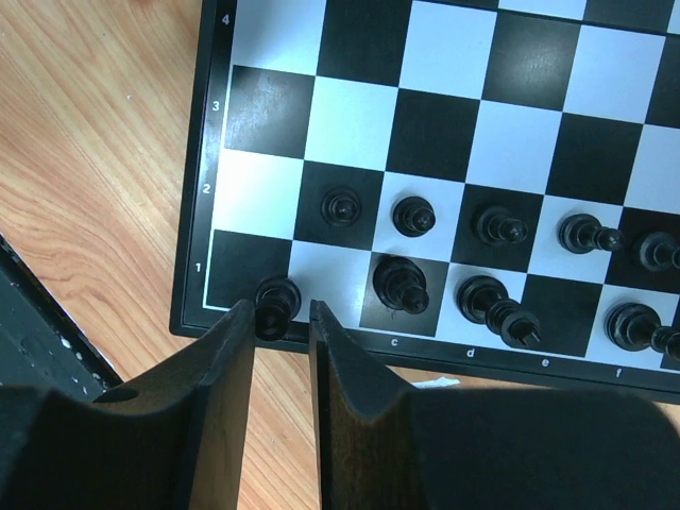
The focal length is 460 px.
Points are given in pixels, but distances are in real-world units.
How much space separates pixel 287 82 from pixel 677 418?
8.98 inches

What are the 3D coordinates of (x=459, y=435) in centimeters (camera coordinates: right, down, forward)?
(0.8, 1.2, 3.2)

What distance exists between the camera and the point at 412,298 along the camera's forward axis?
0.563 ft

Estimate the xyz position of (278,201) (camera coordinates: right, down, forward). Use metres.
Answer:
(-0.024, -0.021, 0.176)

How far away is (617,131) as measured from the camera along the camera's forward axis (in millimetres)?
181

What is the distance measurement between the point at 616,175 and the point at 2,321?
0.26m

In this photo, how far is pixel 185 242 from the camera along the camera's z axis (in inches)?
6.96

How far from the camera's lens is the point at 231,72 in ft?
0.55

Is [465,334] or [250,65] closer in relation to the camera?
[250,65]

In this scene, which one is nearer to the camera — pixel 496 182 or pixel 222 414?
pixel 222 414

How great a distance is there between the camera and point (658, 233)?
18.4cm

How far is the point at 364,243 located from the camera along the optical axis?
0.18 meters

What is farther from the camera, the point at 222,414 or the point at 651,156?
the point at 651,156

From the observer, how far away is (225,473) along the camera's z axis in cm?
9.0

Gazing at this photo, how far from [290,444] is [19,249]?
0.15 metres

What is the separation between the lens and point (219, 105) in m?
0.17

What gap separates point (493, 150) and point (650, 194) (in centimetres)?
6.4
